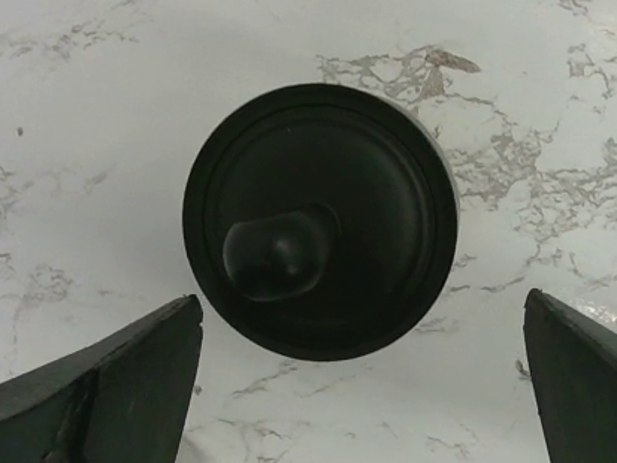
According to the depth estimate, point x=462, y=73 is 0.220 m from the camera.
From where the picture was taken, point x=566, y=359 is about 0.112 m away.
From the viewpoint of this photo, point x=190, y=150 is 0.247 m away.
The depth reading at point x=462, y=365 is 0.236 m.
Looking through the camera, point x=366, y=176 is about 0.126 m away.
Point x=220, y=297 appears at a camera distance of 0.135 m.
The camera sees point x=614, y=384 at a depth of 0.090 m.
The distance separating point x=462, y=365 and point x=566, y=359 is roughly 0.128 m.
